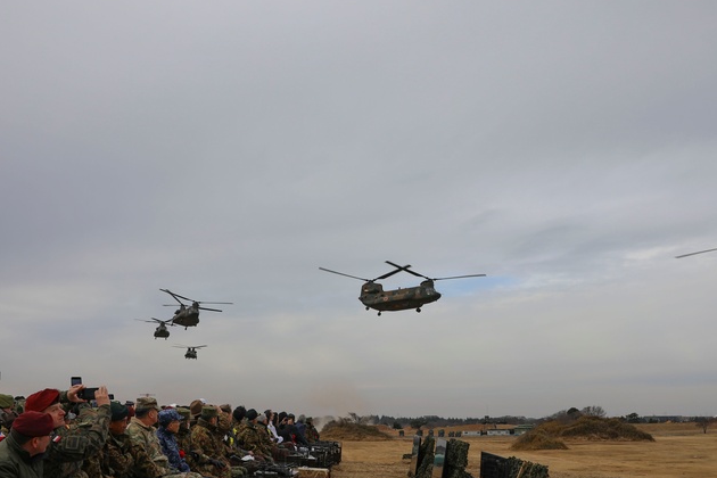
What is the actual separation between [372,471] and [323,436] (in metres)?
25.4

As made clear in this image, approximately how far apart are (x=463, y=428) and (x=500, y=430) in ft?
37.1

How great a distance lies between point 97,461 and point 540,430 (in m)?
38.6

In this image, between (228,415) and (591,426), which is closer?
(228,415)

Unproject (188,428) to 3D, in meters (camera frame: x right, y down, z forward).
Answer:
(-3.14, 3.53, 12.27)

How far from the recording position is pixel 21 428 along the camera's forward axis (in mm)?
5814

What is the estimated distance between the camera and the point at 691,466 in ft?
75.9

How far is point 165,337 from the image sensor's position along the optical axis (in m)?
36.0

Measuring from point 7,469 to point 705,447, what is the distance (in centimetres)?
3606

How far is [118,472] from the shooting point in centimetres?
816

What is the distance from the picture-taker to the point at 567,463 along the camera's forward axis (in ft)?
80.0

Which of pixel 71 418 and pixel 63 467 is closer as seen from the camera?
pixel 63 467

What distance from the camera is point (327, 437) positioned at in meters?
45.1

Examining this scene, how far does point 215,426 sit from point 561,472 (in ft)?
41.0

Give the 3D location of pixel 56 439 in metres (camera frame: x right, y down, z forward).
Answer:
(-2.97, 1.99, 6.58)

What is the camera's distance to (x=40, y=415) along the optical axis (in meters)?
5.76

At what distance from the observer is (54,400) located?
623 centimetres

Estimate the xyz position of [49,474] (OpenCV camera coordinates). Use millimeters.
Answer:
(-3051, 2337, 6582)

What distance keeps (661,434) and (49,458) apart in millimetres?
59939

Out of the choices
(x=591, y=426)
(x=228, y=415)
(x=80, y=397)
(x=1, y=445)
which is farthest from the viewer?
(x=591, y=426)

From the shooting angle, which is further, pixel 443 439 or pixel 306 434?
pixel 306 434

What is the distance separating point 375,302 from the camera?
31.4 m

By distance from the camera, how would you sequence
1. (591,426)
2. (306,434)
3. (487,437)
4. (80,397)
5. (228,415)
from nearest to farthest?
1. (80,397)
2. (228,415)
3. (306,434)
4. (591,426)
5. (487,437)
